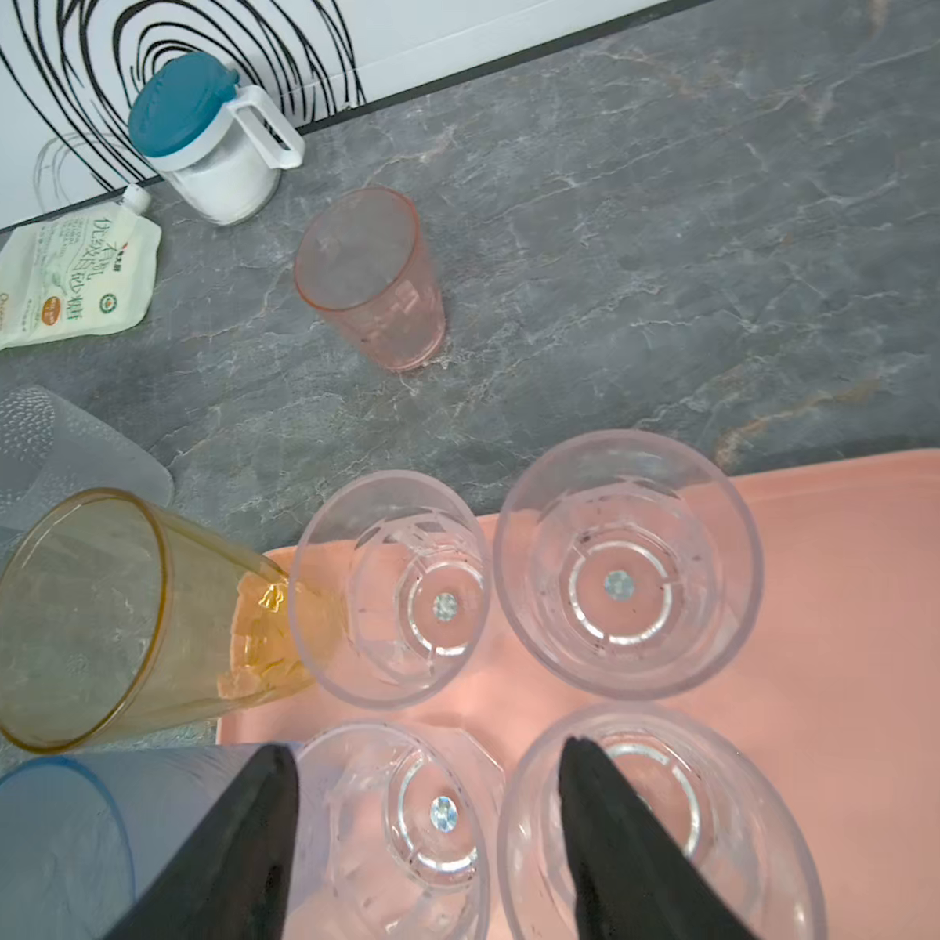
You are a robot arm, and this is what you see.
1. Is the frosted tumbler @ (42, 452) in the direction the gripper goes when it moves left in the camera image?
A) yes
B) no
A) yes
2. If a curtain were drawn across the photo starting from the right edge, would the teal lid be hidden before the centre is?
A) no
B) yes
A) no
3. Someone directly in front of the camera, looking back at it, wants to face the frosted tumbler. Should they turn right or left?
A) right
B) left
A) right
